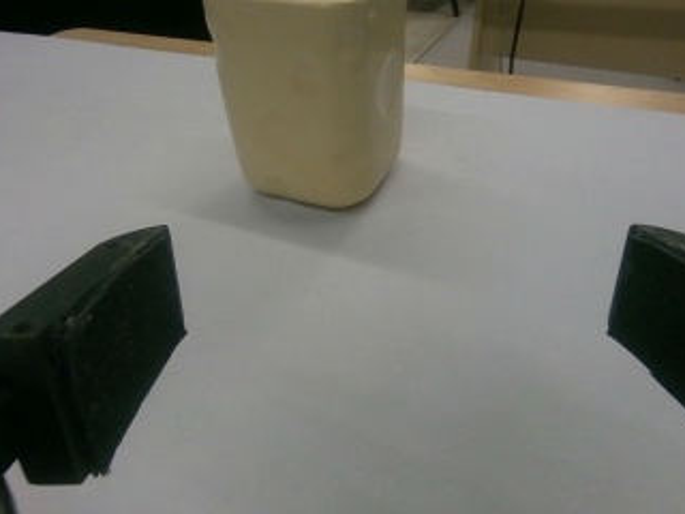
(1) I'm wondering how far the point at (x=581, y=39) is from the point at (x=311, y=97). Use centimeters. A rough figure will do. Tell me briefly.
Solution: My estimate is 144 cm.
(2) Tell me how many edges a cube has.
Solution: A cube has 12 edges.
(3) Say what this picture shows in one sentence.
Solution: The picture shows a pale, cream-coloured container-like object on a white tabletop, seen from between two dark gripper fingers.
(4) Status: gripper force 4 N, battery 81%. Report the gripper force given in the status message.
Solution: The gripper force is 4 N.
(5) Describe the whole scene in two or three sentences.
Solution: A cream-coloured object with rounded edges stands on a white surface, with its top cut off by the edge of the photo. Two dark gripper fingers reach in from the left and right sides. Behind the surface there is a light wooden edge and part of a room.
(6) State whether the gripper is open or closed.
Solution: The gripper is open.
